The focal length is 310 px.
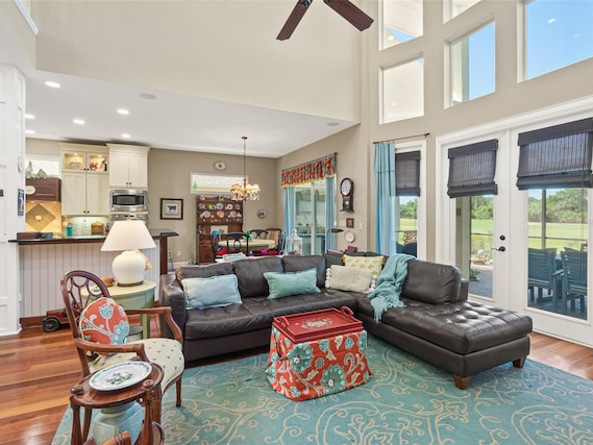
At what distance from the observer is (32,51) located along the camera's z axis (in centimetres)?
333

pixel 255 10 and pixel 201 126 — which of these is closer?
pixel 255 10

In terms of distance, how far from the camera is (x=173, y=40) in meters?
4.04

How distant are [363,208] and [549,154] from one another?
2699 mm

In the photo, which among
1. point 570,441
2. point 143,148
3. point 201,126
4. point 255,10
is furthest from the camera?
point 143,148

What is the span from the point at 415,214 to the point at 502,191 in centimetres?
131

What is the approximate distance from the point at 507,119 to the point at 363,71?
2559 mm

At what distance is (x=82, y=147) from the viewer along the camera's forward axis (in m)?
6.48

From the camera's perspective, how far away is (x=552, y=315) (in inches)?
135

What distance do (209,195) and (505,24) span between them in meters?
6.61

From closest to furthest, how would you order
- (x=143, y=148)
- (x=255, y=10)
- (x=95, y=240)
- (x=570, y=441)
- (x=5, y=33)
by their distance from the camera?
1. (x=570, y=441)
2. (x=5, y=33)
3. (x=95, y=240)
4. (x=255, y=10)
5. (x=143, y=148)

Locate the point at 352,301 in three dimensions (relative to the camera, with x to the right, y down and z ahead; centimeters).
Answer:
(60, 85, 334)

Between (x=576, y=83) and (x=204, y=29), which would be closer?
(x=576, y=83)

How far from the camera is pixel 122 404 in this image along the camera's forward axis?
51.3 inches

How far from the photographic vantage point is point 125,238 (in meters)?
2.69

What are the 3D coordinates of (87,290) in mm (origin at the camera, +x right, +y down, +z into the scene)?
(-1715, 554, 2500)

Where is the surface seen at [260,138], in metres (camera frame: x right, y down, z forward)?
(-0.78, -1.79, 6.53)

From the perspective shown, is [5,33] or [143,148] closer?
[5,33]

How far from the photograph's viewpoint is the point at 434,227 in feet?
15.1

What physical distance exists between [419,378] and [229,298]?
1.82 metres

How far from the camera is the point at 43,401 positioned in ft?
7.03

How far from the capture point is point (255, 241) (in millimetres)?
6171

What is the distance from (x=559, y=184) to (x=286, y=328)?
10.6ft
